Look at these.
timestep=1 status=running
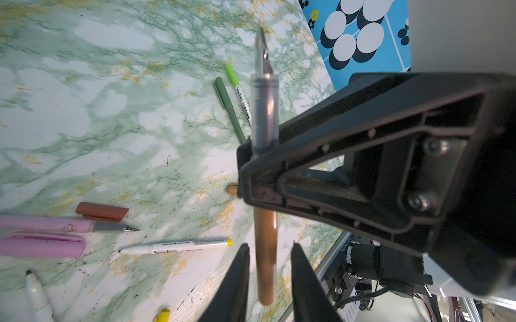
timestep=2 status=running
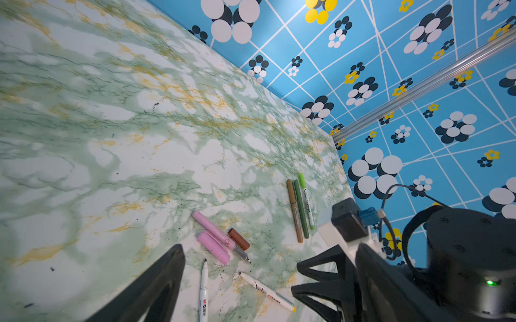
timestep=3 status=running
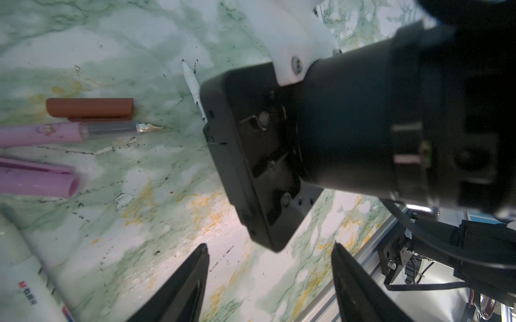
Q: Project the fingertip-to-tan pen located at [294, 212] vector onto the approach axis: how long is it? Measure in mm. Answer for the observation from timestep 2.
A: 262 mm in the pointing direction.
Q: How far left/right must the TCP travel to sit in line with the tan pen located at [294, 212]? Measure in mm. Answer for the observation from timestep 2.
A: About 65 mm to the right.
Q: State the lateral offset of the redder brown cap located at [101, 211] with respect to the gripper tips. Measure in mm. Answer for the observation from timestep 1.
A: My estimate is 174 mm to the left.
